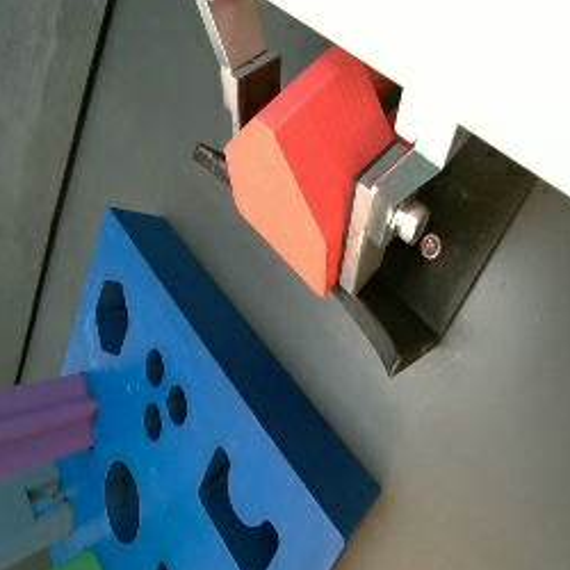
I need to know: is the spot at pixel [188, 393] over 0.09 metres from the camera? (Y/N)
Y
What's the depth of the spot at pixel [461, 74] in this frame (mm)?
69 millimetres
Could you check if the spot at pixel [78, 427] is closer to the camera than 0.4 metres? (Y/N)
Y
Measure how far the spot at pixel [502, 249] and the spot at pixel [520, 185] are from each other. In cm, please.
2.2 centimetres
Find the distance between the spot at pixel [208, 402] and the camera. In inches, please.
7.9 inches
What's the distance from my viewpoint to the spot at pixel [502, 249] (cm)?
16.6 centimetres
